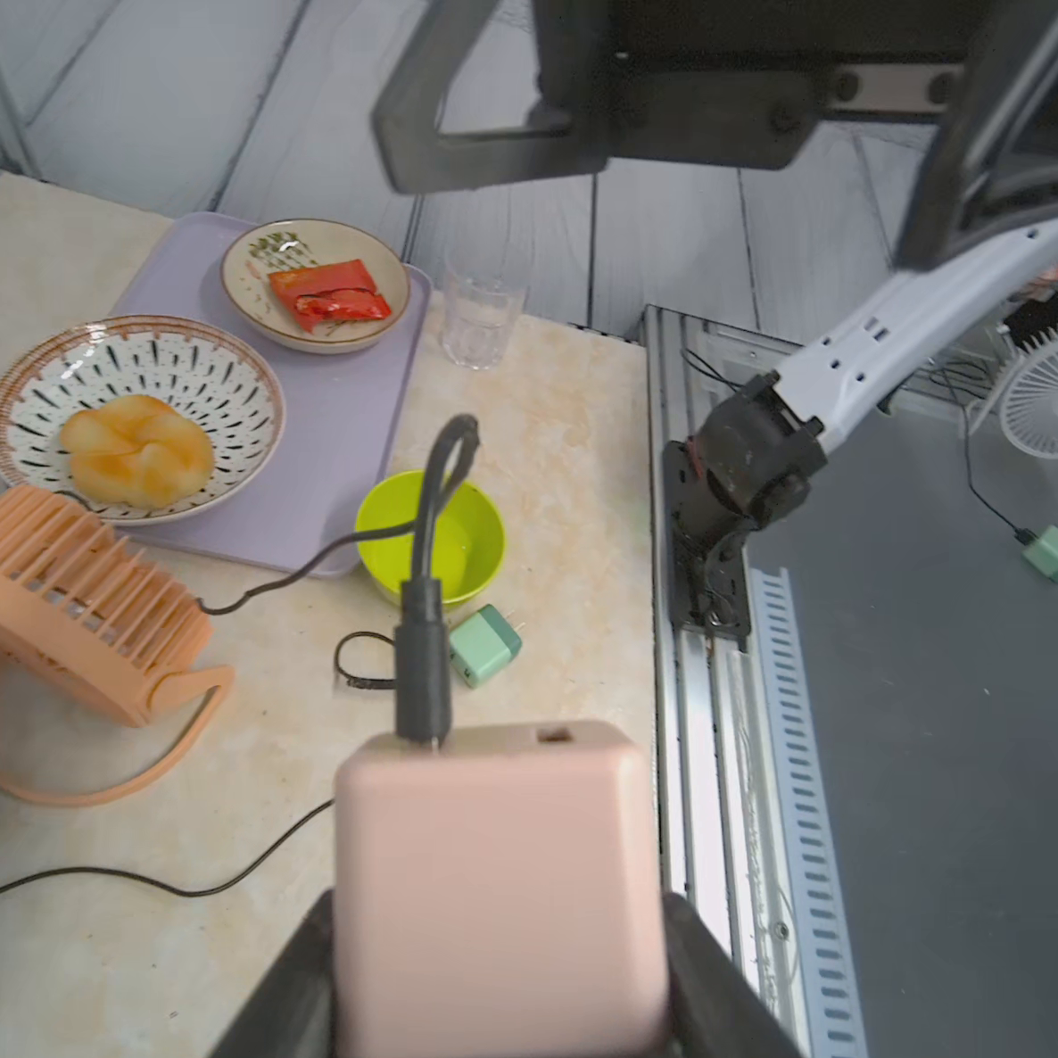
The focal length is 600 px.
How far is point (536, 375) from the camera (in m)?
0.613
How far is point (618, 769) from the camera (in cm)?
7.2
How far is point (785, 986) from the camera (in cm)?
37.7
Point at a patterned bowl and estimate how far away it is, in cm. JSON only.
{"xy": [169, 359], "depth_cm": 50.0}
